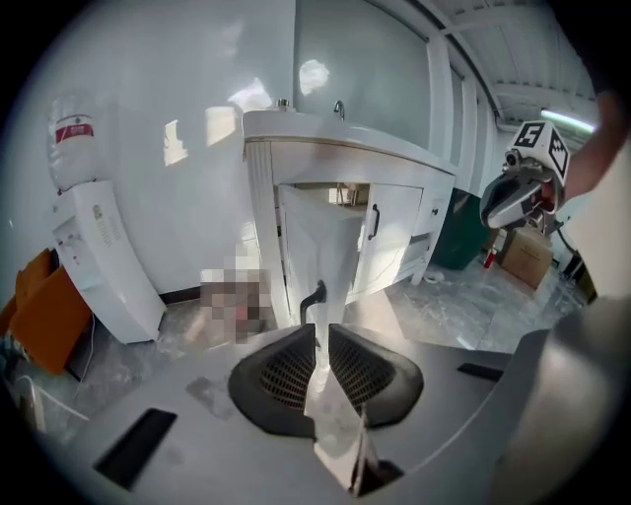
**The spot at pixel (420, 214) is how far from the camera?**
Maybe 579mm.

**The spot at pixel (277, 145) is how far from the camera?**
Maybe 267mm.

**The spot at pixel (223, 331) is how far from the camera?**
Maybe 648mm.

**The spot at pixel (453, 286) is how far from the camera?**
Maybe 924mm.

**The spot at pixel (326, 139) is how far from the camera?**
Maybe 277mm.

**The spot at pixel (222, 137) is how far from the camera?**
Maybe 511mm.

